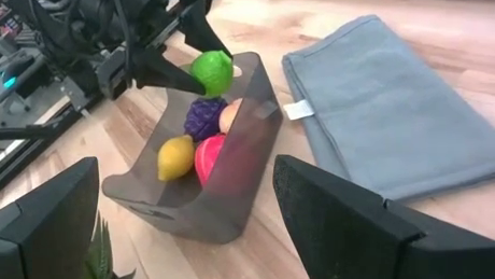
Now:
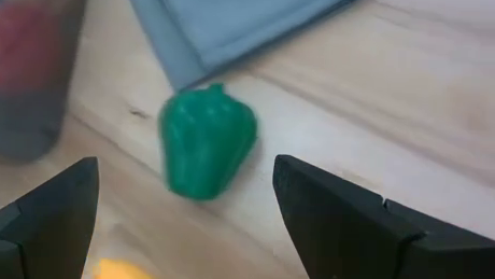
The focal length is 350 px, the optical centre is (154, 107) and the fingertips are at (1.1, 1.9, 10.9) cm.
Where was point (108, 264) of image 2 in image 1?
out of view
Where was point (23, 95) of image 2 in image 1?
[228, 196]
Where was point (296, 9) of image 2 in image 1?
[448, 173]
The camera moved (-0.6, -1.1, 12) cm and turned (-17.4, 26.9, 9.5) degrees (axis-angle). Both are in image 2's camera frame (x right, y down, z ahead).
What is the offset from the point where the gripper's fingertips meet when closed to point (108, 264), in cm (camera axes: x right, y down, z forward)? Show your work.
Same point in image 1: out of view, so can't triangulate
Depth ≈ 16.9 cm
Right of the camera = (x − centre x) × depth ÷ focal length = (108 − 154) × 16.9 ÷ 350 = -2.2 cm
Down from the camera = (y − centre y) × depth ÷ focal length = (264 − 107) × 16.9 ÷ 350 = 7.6 cm
Offset = (right, down, depth) − fingertips = (-2.2, 7.6, 16.9) − (1.1, 1.9, 10.9) = (-3.3, 5.7, 6.0) cm
If I closed now, would that point be between the fingertips? no
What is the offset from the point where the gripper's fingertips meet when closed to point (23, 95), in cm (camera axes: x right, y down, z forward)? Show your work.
Same point in image 1: (228, 196)
Lens distortion: small
With the camera's turn undone = (228, 196) rotated by (17.4, -26.9, -9.5) degrees = (65, 87)
Parallax in x = 65 − 23 = 42 px
Pixels from centre = 65 − 154 = -89 px
Depth = (focal length × move right − pixels from centre × move ahead) ÷ parallax = (350 × (-0.6) − (-89) × 12) ÷ 42 = (-210 − (-1068)) ÷ 42 = 858 ÷ 42 = 20.4 cm
Right of the camera = (x − centre x) × depth ÷ focal length = (23 − 154) × 20.4 ÷ 350 = -7.6 cm
Down from the camera = (y − centre y) × depth ÷ focal length = (95 − 107) × 20.4 ÷ 350 = -0.7 cm
Offset = (right, down, depth) − fingertips = (-7.6, -0.7, 20.4) − (1.1, 1.9, 10.9) = (-8.7, -2.6, 9.5) cm
If I closed now, would that point be between the fingertips? no
